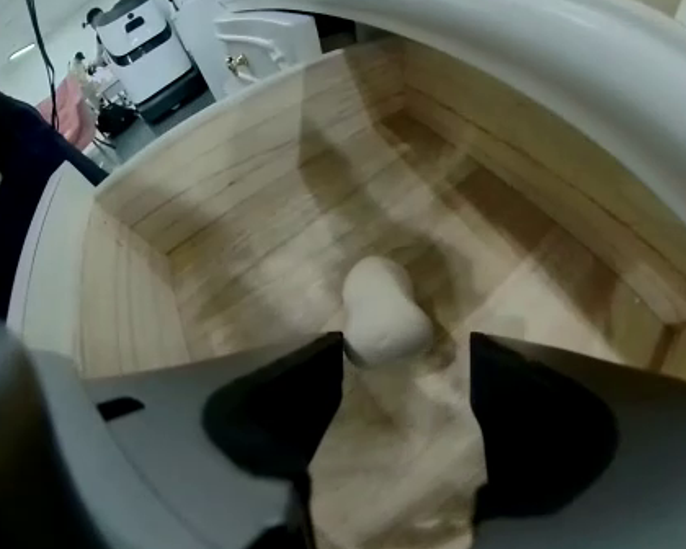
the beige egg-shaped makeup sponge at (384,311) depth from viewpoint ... 11 centimetres
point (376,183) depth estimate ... 17 centimetres
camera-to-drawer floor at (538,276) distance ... 12 centimetres
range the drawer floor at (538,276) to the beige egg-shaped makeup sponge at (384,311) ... 10 centimetres
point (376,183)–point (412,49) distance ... 11 centimetres
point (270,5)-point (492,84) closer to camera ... Point (492,84)
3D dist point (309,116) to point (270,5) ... 15 centimetres
